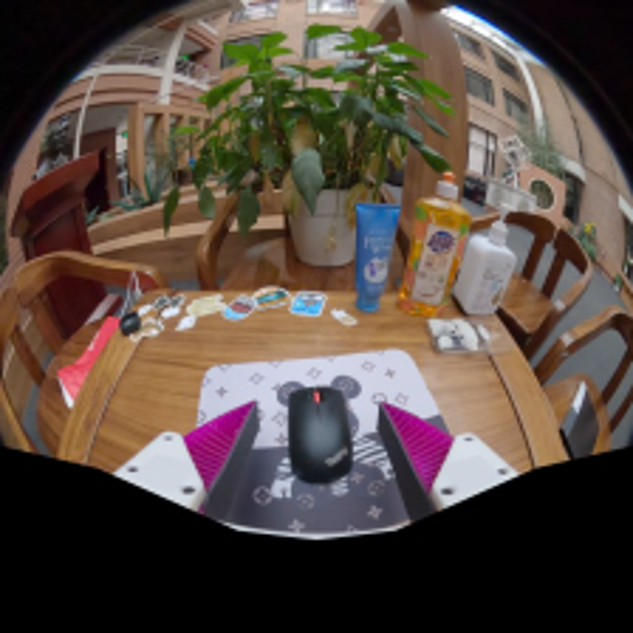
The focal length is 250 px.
The camera is separated from the point at (117, 397) by 22.3 centimeters.
The distance from the camera to the point at (142, 326) is 33.1 centimeters.
Along the camera's viewing axis, the point at (388, 255) is 33.2 centimeters out.
The point at (405, 343) has a depth from the camera of 32.0 centimeters.
The camera is separated from the point at (382, 337) by 32.9 centimeters.
Measured from the camera, the point at (419, 269) is 32.8 centimeters away.
